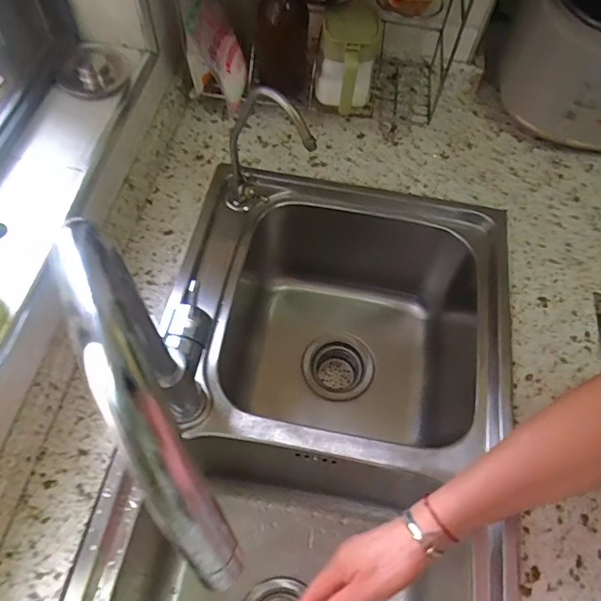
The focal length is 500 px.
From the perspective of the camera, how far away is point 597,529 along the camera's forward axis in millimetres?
487

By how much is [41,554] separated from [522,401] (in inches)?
19.84

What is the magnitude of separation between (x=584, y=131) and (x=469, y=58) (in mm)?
207

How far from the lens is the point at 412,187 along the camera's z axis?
68.3 cm

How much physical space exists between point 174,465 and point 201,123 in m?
0.623

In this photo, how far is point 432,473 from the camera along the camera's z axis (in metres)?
0.518

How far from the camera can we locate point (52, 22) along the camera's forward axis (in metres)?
0.583

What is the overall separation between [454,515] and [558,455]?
0.095 m

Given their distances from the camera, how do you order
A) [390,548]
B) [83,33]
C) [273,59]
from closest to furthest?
[390,548]
[83,33]
[273,59]

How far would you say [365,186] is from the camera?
0.678 metres

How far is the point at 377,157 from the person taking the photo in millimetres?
709

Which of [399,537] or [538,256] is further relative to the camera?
[538,256]

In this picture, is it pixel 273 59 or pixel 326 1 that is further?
pixel 273 59

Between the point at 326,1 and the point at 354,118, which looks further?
the point at 354,118

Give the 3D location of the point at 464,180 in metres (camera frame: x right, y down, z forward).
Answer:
(0.231, -0.168, 0.695)

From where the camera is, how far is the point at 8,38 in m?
0.571

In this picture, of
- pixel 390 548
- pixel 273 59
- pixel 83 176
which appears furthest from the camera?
pixel 273 59

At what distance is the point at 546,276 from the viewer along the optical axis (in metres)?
0.628

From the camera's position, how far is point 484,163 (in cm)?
71.3

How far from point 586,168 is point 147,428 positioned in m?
0.750

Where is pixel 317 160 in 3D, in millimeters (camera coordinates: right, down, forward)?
(24, -198, 701)

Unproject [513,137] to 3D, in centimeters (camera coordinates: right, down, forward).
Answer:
(31.7, -24.3, 73.9)

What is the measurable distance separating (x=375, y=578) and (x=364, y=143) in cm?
55.6
